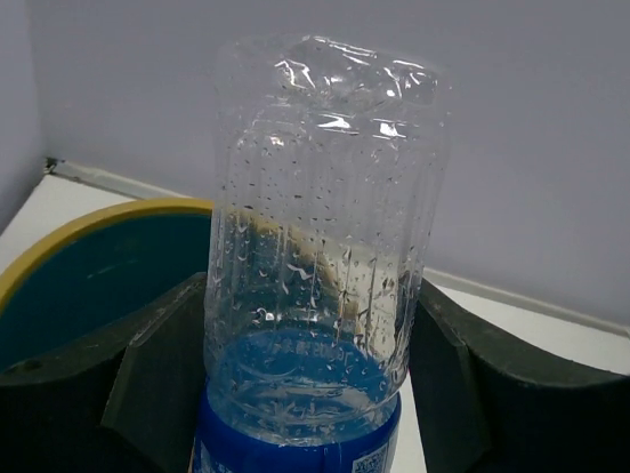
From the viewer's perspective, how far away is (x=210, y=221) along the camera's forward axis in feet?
1.20

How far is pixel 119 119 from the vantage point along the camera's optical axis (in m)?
0.65

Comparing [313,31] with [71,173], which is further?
[71,173]

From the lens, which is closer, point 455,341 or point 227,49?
point 455,341

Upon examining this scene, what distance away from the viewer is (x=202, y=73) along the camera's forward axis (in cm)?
59.1

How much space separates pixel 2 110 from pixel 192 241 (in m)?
0.38

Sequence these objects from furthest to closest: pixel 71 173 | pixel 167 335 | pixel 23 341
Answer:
1. pixel 71 173
2. pixel 23 341
3. pixel 167 335

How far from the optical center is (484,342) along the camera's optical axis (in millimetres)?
86

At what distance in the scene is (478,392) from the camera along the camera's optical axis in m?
0.07

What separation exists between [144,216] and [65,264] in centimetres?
6.2

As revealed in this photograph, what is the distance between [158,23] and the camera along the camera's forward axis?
0.55 metres

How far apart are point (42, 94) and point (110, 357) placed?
2.256ft

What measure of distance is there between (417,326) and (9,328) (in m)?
0.26

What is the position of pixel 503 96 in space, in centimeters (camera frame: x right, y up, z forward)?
(24.8, 18.4, 57.5)

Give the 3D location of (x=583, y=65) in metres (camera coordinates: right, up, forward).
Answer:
(0.332, 0.211, 0.535)

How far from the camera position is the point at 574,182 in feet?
2.18

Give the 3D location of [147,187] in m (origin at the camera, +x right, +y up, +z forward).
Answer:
(-0.271, 0.079, 0.729)

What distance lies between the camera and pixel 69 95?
2.068 ft

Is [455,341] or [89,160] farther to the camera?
[89,160]

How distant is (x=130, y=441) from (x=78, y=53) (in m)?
0.63

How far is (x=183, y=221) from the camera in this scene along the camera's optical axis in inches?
14.12

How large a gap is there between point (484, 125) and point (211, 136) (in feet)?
1.28

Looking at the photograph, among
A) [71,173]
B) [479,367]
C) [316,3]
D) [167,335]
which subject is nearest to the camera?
[479,367]
